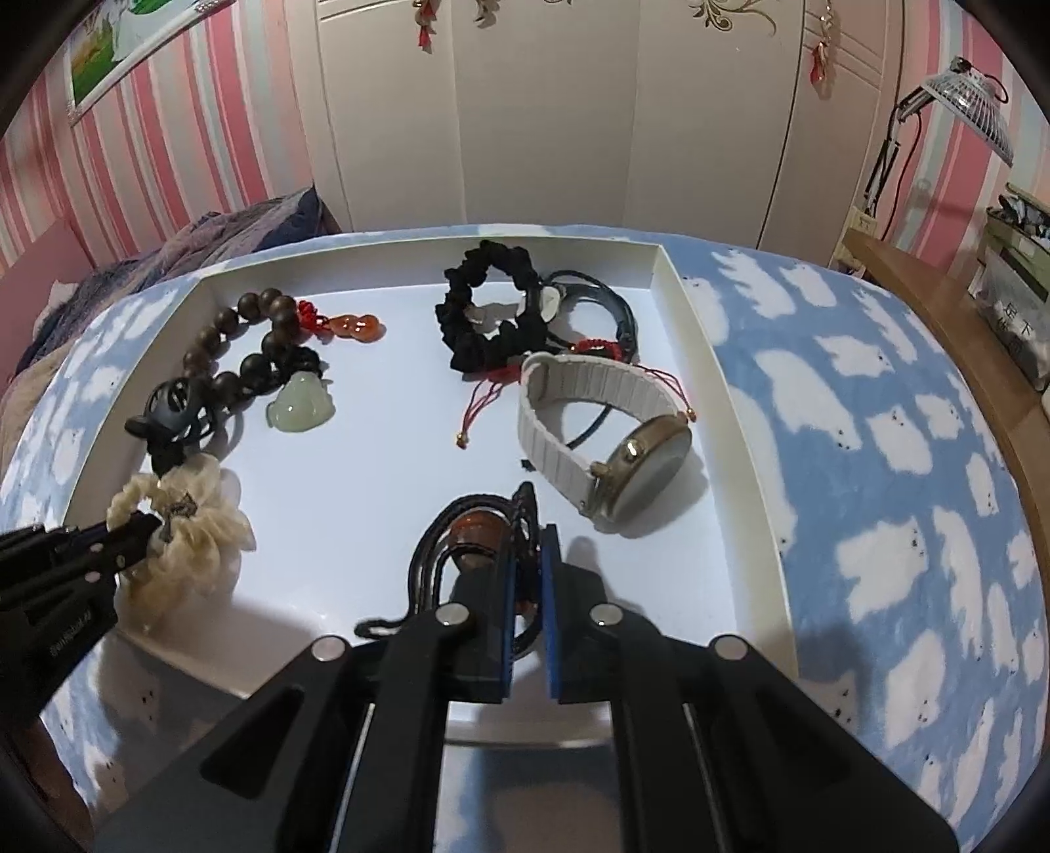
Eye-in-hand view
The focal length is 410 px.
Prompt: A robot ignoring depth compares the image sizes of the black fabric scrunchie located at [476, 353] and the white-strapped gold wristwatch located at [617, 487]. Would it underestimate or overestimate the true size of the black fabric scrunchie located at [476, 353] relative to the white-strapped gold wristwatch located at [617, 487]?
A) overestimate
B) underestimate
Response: B)

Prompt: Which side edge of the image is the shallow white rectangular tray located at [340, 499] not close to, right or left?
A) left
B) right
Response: B)

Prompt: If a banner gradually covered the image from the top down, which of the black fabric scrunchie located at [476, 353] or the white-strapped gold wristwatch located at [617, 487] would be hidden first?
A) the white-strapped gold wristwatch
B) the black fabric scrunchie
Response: B)

